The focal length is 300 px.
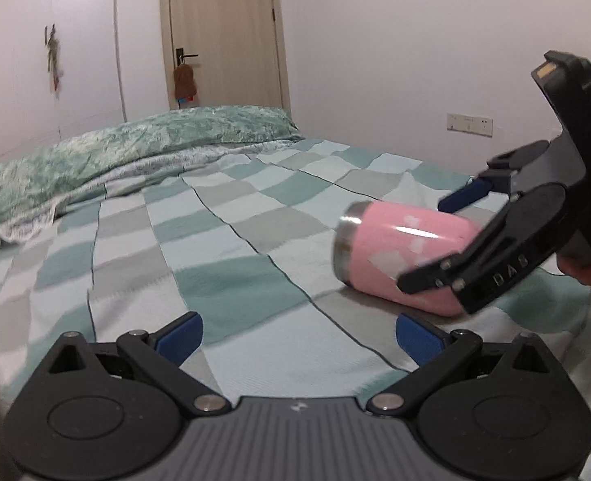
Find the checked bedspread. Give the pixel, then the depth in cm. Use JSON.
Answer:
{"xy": [228, 252], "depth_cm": 34.6}

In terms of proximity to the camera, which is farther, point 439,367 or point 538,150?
point 538,150

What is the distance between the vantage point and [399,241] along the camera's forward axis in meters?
0.210

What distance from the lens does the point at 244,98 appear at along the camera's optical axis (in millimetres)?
1973

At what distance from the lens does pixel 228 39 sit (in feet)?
5.693

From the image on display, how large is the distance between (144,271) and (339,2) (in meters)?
1.967

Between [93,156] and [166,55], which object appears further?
[166,55]

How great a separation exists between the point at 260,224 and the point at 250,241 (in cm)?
4.8

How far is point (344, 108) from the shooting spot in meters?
1.832

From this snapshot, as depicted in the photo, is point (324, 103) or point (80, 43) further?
point (324, 103)

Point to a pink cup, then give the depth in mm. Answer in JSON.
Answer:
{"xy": [399, 252], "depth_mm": 209}

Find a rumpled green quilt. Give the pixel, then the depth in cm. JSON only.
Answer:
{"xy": [118, 150], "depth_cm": 65.2}

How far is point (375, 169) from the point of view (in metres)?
0.534

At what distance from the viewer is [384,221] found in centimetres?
22.3

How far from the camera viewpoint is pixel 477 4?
886 millimetres

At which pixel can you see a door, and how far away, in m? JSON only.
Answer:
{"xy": [220, 36], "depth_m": 1.693}

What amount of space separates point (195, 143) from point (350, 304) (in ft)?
2.159

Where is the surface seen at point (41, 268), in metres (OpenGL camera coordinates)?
(-0.382, -0.043, -0.337)

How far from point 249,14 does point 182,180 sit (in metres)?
1.841

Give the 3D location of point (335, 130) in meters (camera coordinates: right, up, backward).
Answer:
(0.266, 0.748, -1.970)

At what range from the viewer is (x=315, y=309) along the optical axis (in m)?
0.248
